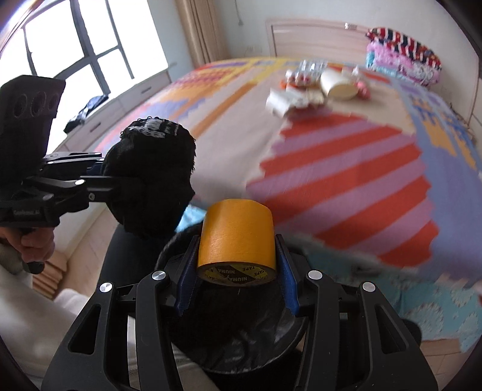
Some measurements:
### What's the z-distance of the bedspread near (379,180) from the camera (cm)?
13.4 cm.

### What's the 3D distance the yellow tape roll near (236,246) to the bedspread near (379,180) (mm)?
141 mm.

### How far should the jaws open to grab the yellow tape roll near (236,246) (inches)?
1.6 in.

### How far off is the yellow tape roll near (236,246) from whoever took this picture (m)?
0.090 m.

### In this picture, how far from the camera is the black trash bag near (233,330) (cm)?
26.8 cm.

